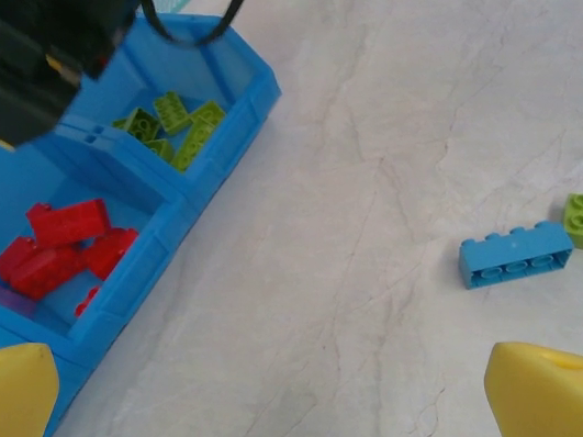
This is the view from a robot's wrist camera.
1. What depth would a depth sensor at the camera report for the surface at 2,191? In meters, please. Number only.
0.439
2. Find the distance between the surface at 256,55 and the camera. In meters, please. Number only.
0.397
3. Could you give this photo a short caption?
Colourful toy bricks being sorted into blue bins on a pale marbled surface.
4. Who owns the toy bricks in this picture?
I can't tell who owns them from the photo.
5. Is the surface at 538,244 nearer the camera than the surface at 272,34 is? Return a boolean.
true
6. Looking at this photo, is the tray @ 220,169 or the surface at 90,26 farther from where the picture was taken?
tray @ 220,169
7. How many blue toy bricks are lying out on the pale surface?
There is one blue brick on the surface.
